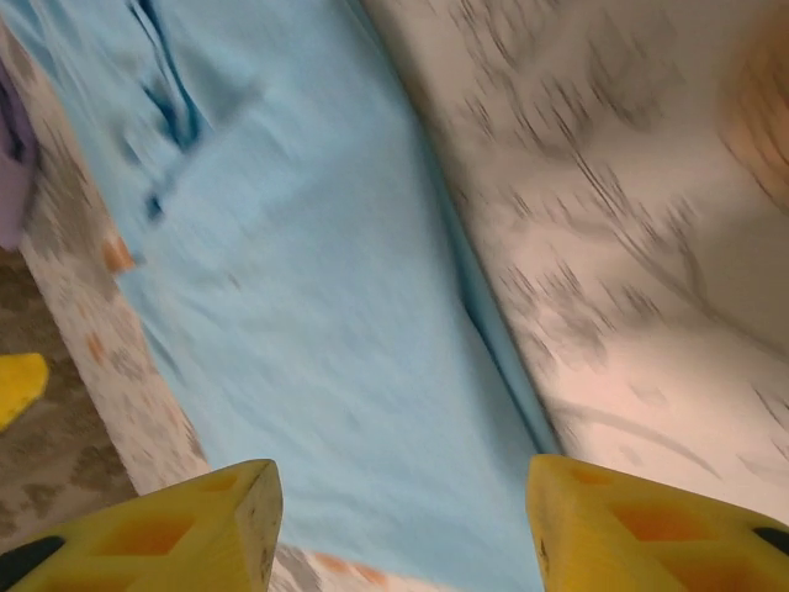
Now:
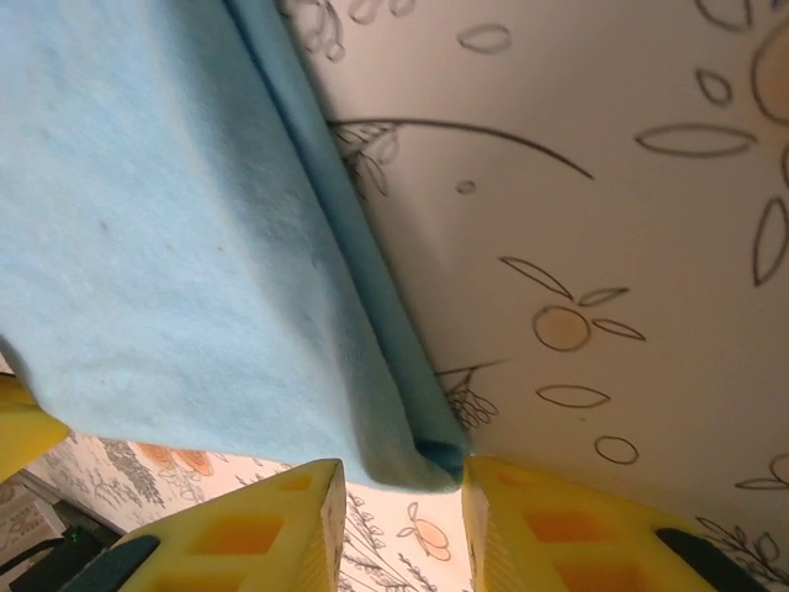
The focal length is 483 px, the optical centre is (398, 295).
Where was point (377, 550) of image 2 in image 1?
out of view
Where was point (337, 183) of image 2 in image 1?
[543, 436]
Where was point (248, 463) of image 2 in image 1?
[425, 585]
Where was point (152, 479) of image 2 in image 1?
[319, 580]
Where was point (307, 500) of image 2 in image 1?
on the gripper
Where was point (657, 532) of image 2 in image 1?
on the gripper
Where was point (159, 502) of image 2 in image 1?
out of view
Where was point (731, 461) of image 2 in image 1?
out of view
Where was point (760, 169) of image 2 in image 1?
out of view
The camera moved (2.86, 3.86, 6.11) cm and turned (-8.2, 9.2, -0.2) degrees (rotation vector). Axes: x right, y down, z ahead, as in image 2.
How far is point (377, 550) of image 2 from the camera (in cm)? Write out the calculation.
Match in image 1: out of view, so can't triangulate
Estimated depth ≈ 13.9 cm
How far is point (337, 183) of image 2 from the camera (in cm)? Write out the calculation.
Match in image 1: (543, 436)
Lens distortion: small
Corrected for the turn = (543, 436) rotated by (8.2, -9.2, 0.2) degrees = (458, 360)
Parallax in y = 360 - 183 = 177 px
Pixels from centre = 360 - 295 = 65 px
Depth = (focal length × move down - pixels from centre × move ahead) / parallax = (483 × 3.86 - 65 × 6.11) / 177 = (1864.38 - 397.15) / 177 = 1467.23 / 177 = 8.3 cm
